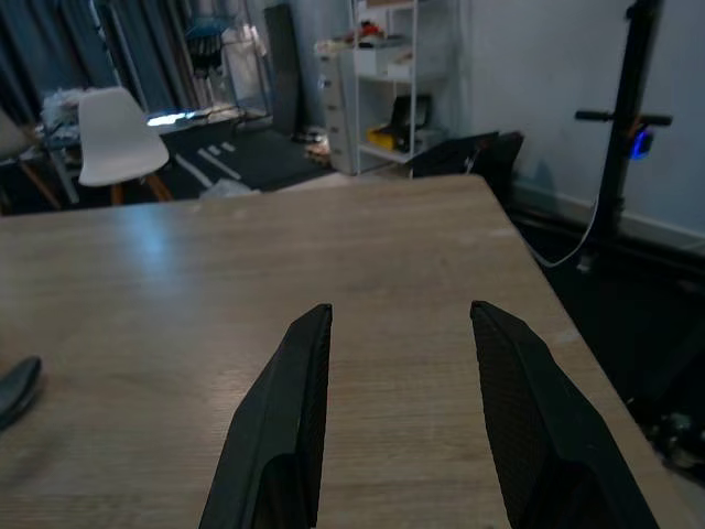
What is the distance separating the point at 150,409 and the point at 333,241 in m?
0.28

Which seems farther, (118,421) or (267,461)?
(118,421)

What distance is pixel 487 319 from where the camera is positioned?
9.7 cm

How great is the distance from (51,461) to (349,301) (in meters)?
0.26

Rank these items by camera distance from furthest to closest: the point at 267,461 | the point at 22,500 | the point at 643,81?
the point at 643,81 > the point at 22,500 > the point at 267,461

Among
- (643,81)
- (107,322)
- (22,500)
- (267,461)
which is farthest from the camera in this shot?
(643,81)

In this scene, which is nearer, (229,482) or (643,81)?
(229,482)

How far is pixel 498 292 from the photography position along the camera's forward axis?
1.370 ft

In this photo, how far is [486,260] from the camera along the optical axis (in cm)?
46.9

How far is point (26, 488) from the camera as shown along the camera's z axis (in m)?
0.29

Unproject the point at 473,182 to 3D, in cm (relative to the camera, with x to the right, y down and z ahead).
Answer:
(17.1, -12.0, 66.1)

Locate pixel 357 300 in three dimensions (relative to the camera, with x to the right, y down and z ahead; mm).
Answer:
(0, 35, 432)

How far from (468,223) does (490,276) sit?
4.78 inches

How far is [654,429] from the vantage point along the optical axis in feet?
2.99

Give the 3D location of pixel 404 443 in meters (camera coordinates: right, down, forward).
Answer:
(0.030, 0.115, 0.286)

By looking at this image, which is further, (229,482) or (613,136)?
(613,136)

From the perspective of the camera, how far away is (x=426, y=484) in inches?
10.27

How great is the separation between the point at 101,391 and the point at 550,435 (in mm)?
383

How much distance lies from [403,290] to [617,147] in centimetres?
116.7

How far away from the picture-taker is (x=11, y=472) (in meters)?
0.30

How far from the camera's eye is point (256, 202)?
685mm

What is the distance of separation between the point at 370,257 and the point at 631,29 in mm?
1113

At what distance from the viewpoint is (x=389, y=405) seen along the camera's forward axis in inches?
12.36
